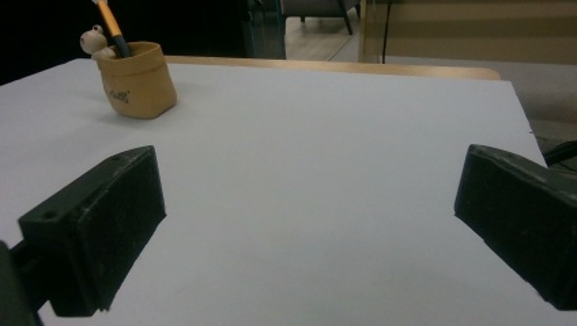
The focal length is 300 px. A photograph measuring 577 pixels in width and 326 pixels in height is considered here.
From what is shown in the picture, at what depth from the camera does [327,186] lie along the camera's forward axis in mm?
234

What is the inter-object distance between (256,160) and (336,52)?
2.784 meters

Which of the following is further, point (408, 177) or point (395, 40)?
point (395, 40)

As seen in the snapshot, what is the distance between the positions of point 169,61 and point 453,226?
2.050 ft

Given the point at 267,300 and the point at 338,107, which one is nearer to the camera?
the point at 267,300

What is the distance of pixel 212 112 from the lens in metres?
0.365

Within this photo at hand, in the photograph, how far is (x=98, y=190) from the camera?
0.064 meters

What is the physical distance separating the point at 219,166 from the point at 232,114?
0.339ft

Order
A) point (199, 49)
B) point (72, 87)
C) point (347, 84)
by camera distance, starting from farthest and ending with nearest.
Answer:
1. point (199, 49)
2. point (72, 87)
3. point (347, 84)

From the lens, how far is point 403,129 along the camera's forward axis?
11.34 inches

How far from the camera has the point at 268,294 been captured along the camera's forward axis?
0.557 ft

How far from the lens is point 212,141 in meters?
0.308

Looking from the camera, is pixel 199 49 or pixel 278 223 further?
pixel 199 49

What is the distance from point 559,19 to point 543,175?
1.584 meters

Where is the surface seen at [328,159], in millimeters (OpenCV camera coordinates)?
(37, -4, 263)

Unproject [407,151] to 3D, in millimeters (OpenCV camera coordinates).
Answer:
(106, -11, 259)

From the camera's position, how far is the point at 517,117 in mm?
292

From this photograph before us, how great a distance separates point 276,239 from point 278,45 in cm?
216.6

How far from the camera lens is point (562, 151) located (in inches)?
38.05

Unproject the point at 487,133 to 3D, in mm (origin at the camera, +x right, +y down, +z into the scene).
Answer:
(185, -28, 271)

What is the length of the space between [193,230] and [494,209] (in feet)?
0.615

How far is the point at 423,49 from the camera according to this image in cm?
143.2

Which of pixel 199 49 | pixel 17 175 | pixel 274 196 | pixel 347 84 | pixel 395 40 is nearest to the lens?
pixel 274 196
